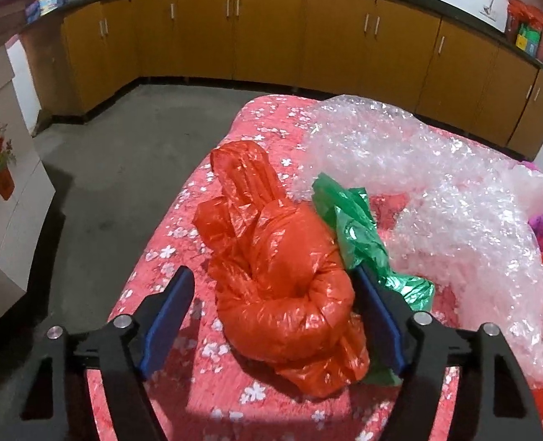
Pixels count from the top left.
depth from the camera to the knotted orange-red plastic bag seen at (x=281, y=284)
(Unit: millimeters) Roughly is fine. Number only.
96
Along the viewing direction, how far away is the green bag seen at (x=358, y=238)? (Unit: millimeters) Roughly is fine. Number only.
102
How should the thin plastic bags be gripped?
Pinch a bunched-up part gently and lift slowly so the thin plastic doesn't tear.
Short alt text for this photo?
Gripper over colorful plastic bags on a floral tablecloth
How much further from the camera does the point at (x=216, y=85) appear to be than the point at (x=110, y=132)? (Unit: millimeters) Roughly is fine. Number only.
364
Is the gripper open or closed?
Open
